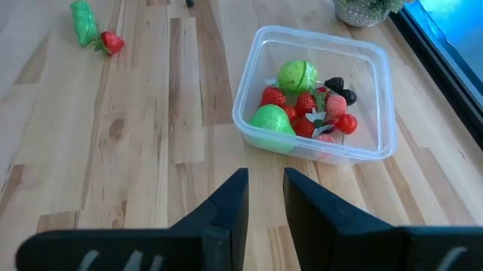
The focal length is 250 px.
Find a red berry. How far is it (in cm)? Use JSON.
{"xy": [346, 124], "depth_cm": 30.9}
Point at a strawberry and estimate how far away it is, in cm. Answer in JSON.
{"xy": [272, 96], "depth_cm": 32.0}
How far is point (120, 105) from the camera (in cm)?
32.0
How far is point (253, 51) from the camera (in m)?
0.305
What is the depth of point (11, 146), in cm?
28.3
